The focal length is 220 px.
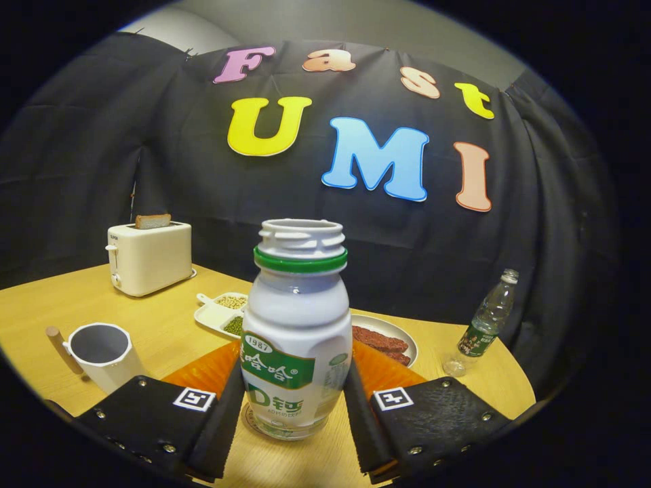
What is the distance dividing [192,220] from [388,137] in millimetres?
836

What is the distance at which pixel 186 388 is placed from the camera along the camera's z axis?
0.195 feet

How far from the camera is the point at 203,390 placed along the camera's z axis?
0.220 ft

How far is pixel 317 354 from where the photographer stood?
8.4 centimetres

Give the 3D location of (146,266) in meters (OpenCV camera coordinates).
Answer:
(-0.403, 0.055, 0.382)

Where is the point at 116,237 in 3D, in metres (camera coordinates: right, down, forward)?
(-0.450, -0.023, 0.326)

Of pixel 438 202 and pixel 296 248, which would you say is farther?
pixel 438 202

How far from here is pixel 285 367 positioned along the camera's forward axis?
0.082 m

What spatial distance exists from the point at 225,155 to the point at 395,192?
0.651 meters

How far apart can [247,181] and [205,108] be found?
534mm

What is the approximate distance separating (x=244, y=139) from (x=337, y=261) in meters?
0.857

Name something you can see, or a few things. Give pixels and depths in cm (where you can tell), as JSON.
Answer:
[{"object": "orange coaster", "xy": [204, 371], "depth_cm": 8.3}, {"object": "clear plastic water bottle", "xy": [486, 318]}, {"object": "cream toaster", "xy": [150, 258], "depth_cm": 39.6}, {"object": "wooden table", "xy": [62, 306]}, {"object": "white juice bottle", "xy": [297, 338], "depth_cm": 8.2}, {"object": "white cup", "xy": [101, 353]}]

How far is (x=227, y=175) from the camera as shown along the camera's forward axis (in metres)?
0.750

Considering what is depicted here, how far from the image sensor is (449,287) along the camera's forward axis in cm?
70.4

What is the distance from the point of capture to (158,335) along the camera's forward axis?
265 mm

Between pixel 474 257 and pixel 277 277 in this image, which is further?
pixel 474 257

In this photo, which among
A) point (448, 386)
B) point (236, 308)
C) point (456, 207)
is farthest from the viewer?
point (456, 207)

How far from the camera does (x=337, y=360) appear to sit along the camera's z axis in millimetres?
92
